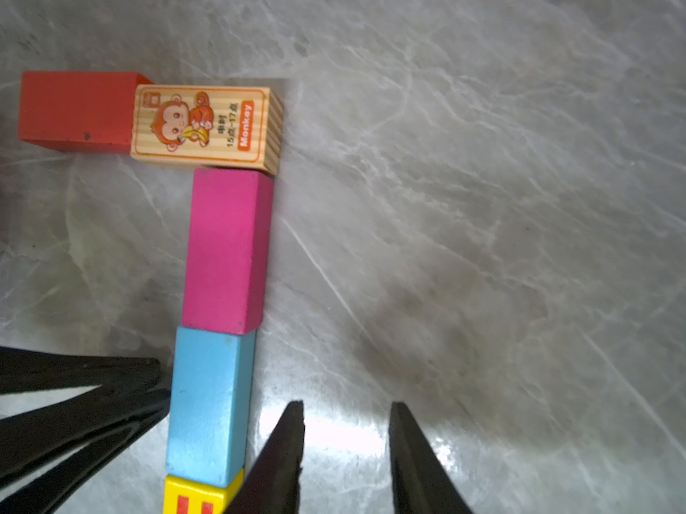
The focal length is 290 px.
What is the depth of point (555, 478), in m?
0.11
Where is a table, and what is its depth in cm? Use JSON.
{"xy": [520, 218], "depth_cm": 11.3}
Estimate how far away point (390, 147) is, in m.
0.12
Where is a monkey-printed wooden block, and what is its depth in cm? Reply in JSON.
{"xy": [202, 126], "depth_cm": 11.9}
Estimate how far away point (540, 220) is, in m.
0.11
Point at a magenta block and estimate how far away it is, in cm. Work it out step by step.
Pixel: (228, 249)
Edges: (188, 248), (267, 254)
Apparent span = √((267 - 188)² + (254 - 248)²) = 79 px
Actual span ≈ 3.2 cm
Depth = focal length × actual span / apparent span = 290 × 3.2 / 79 = 11.7 cm
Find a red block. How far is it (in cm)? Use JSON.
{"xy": [76, 111], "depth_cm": 12.9}
